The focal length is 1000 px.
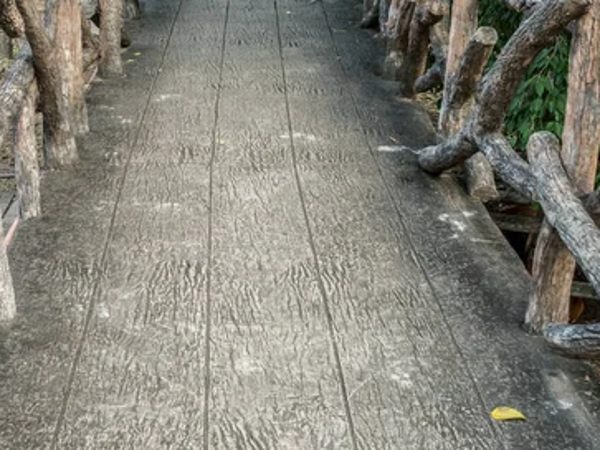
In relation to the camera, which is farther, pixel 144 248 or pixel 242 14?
pixel 242 14

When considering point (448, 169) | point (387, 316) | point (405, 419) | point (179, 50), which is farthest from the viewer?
point (179, 50)

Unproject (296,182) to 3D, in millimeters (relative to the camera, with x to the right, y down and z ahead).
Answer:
(-14, -178, 4231)

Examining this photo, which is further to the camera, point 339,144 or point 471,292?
point 339,144

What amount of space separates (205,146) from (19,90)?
107cm

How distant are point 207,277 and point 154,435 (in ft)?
3.00

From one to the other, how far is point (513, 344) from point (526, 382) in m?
0.21

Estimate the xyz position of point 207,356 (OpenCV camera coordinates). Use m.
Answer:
(-0.27, 0.38, 2.94)

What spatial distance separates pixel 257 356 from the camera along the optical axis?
2.95 metres

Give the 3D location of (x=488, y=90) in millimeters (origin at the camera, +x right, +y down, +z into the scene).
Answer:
(715, -511, 3790)

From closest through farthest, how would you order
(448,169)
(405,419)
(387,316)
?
(405,419) < (387,316) < (448,169)

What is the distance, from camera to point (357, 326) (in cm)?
312

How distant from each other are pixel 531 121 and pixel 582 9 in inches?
81.4

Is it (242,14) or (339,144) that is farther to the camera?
(242,14)

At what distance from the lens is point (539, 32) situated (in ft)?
11.0

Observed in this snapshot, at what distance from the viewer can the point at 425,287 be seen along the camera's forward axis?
3.38 meters

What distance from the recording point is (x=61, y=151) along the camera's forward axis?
4.28 metres

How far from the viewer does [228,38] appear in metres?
6.46

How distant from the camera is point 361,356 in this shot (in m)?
2.96

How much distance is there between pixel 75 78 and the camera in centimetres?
457

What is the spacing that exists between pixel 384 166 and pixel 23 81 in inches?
62.5

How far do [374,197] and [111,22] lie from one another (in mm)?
2262

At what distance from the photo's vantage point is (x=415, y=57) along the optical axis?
5394mm
